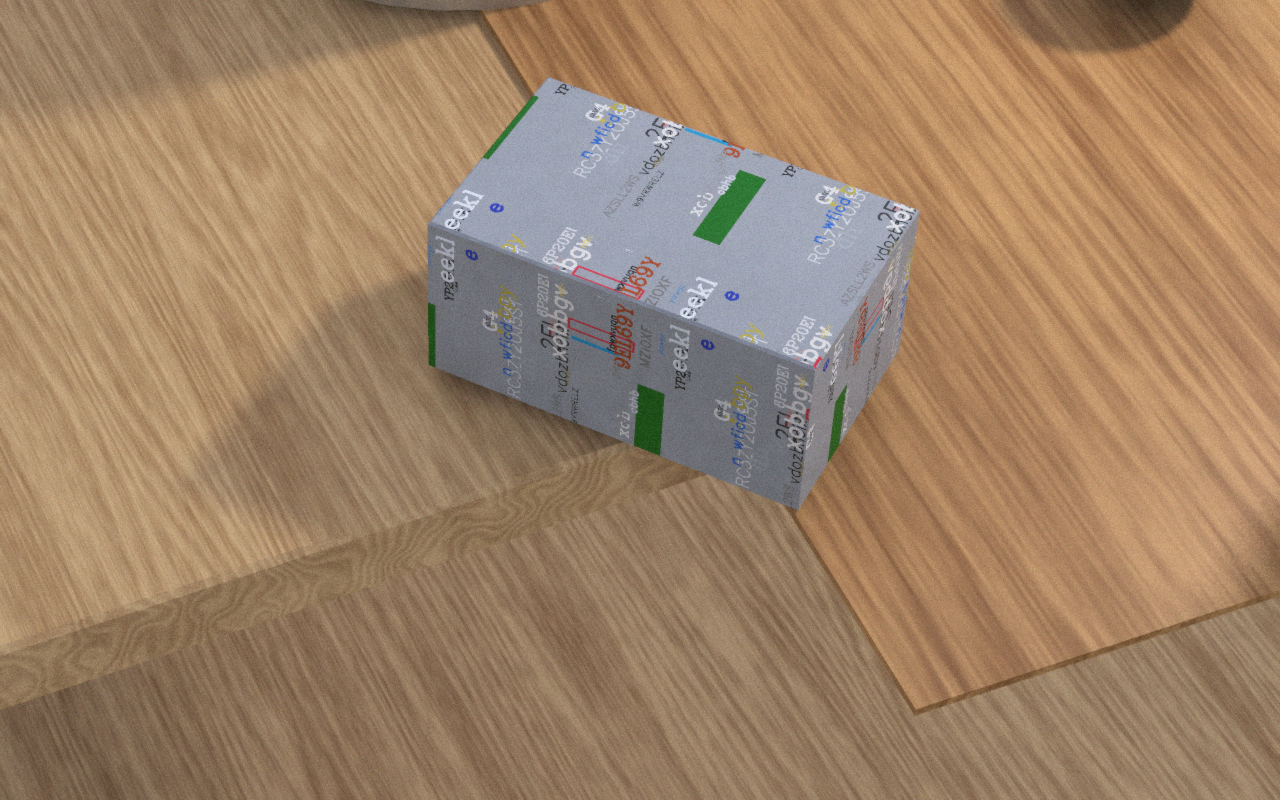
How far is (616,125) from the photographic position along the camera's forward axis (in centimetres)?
94.2

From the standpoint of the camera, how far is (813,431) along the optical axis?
0.898 meters

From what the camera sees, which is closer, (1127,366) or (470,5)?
(1127,366)

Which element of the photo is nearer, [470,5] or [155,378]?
[155,378]

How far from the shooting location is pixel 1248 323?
3.217 ft

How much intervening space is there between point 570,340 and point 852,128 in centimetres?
17.0

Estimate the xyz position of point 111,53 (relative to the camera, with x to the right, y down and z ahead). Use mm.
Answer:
(-178, -117, 1051)

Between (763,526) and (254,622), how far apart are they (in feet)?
3.853

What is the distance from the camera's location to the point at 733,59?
1.059 metres

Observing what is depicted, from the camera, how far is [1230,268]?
998 mm

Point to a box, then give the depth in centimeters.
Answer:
(669,289), 89.3 centimeters

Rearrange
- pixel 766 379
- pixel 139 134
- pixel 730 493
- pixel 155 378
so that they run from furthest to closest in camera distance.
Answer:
pixel 730 493 → pixel 139 134 → pixel 155 378 → pixel 766 379

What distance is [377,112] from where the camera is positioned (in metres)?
1.036

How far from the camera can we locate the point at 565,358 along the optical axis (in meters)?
0.920

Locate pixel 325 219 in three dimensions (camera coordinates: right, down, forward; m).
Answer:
(-0.101, -0.058, 0.999)

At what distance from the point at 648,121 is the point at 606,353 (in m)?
0.079

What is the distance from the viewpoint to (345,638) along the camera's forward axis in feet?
6.527

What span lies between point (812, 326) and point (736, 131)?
164 mm
